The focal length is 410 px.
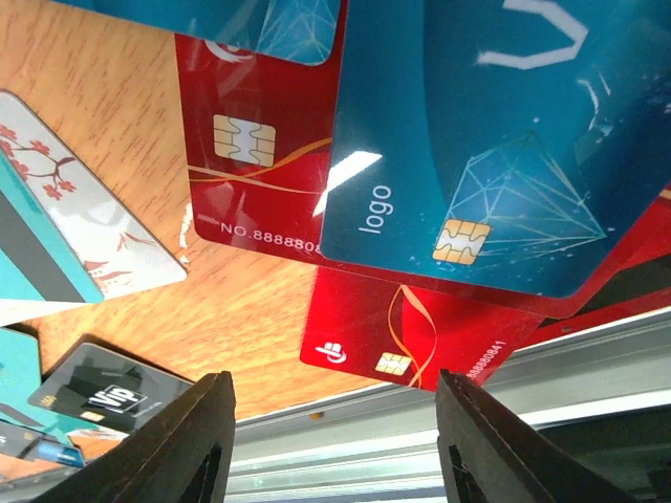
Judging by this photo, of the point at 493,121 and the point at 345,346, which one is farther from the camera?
the point at 345,346

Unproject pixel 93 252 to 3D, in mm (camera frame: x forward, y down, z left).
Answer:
(102, 1, 60)

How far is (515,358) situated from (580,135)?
104mm

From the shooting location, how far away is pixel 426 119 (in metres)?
0.06

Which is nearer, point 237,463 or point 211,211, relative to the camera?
point 211,211

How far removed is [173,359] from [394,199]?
0.11 meters

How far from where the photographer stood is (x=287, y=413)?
208 millimetres

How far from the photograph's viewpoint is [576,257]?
8.0 cm

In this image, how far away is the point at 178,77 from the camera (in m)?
0.07

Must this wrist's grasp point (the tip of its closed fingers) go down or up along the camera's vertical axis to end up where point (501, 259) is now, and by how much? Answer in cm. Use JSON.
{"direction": "up", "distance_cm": 3.2}

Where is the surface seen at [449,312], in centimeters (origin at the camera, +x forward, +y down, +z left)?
(10.0, 1.6, -2.8)

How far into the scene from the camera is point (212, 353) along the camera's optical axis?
13.6 cm

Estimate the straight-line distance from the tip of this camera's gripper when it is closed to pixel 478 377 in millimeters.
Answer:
50

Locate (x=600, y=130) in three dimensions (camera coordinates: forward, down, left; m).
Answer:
(0.062, -0.018, -0.041)

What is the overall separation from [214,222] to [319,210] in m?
0.03

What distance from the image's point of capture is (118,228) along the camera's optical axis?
0.313 ft

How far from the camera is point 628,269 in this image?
8.5 centimetres

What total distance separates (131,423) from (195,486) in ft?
0.47

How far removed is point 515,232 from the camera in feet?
0.26

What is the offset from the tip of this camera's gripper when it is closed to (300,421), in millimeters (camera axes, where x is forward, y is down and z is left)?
(109, 52, 17)

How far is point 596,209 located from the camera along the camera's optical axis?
0.07 m

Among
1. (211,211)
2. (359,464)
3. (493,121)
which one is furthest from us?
(359,464)

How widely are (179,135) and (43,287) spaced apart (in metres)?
0.07

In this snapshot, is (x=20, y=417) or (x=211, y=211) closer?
(x=211, y=211)

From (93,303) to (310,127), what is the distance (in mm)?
95

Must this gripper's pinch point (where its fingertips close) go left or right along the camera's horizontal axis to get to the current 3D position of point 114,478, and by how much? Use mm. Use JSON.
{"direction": "left", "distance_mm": 29}

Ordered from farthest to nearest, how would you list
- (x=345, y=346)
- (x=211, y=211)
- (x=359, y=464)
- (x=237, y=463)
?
1. (x=237, y=463)
2. (x=359, y=464)
3. (x=345, y=346)
4. (x=211, y=211)
